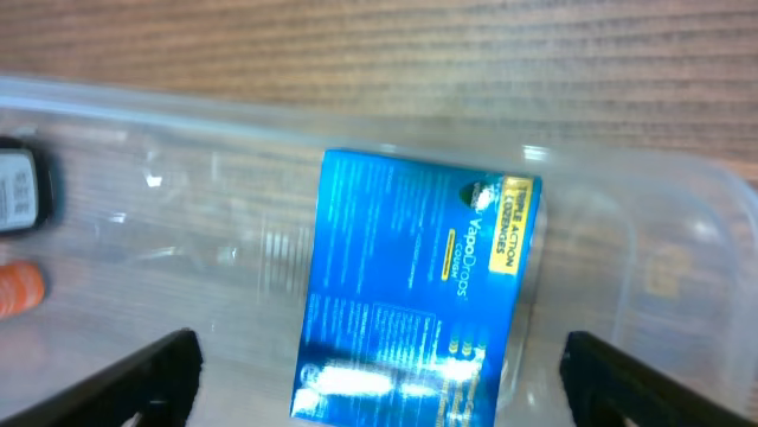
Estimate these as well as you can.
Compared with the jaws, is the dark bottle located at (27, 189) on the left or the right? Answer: Pretty sure it's left.
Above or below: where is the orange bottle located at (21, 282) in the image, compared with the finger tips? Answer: The orange bottle located at (21, 282) appears above the finger tips in the image.
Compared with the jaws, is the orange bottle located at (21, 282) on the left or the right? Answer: Pretty sure it's left.
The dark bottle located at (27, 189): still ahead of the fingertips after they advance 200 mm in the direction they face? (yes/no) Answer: no
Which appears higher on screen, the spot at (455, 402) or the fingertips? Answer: The fingertips are higher in the image.
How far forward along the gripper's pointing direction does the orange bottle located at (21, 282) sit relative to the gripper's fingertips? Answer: 99 mm forward.
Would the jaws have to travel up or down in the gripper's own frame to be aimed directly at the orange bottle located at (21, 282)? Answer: Shift down.
